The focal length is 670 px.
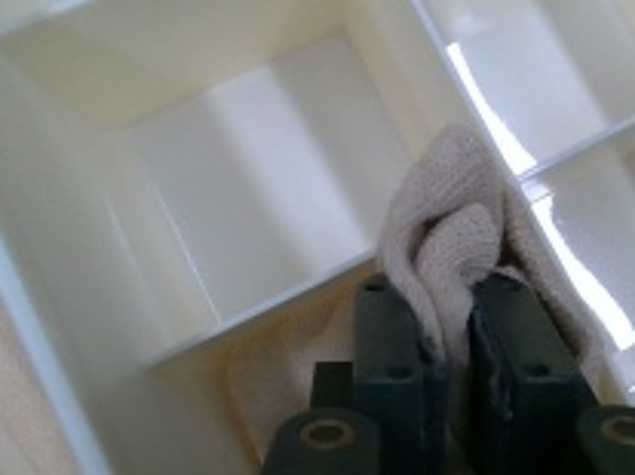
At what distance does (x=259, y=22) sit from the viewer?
140 mm

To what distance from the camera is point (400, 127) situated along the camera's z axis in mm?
153

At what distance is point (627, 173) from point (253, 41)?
0.297ft

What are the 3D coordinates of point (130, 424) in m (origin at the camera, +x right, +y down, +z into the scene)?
(-0.024, 0.024, 0.086)

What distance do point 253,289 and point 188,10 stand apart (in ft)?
0.193

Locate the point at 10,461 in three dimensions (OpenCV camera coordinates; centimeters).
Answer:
(-6.6, 4.9, 14.8)

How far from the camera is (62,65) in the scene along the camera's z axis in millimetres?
125

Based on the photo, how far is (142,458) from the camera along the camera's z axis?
0.254 feet

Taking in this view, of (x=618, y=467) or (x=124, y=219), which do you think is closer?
(x=618, y=467)

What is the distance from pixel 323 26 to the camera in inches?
6.04

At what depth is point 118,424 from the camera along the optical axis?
8.1 cm

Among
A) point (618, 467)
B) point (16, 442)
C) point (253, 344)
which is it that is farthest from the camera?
point (16, 442)

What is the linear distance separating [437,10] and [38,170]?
0.101m

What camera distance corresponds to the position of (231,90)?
158 mm

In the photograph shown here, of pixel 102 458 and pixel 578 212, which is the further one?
pixel 578 212

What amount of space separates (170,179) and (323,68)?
0.142 feet

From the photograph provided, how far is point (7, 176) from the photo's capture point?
0.292ft
